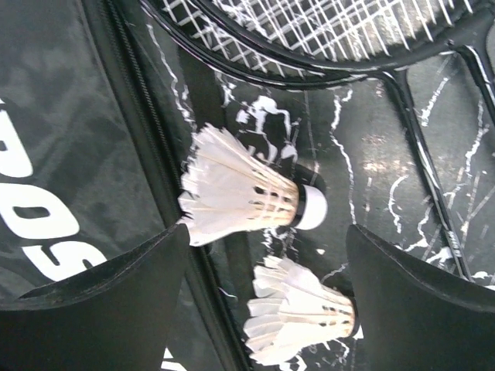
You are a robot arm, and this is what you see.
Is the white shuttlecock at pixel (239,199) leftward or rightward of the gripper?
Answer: Left
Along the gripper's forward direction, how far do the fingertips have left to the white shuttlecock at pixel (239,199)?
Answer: 2.3 centimetres
